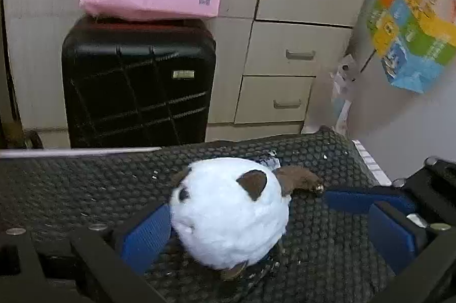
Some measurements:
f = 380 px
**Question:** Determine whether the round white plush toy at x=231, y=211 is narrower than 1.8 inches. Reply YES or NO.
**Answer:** NO

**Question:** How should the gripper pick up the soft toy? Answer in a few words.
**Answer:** Gently squeeze its round body.

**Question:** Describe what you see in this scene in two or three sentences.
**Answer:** A round white plush toy with brown parts sits on a dark, textured surface, with black and blue gripper parts around the edges of the view. Behind it are a black suitcase with something pink on top and some pale drawers with handles. A colorful bag or package is in the upper right corner.

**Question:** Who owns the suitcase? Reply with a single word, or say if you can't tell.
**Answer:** Unknown

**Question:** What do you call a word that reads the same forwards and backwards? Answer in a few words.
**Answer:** It's called a palindrome.

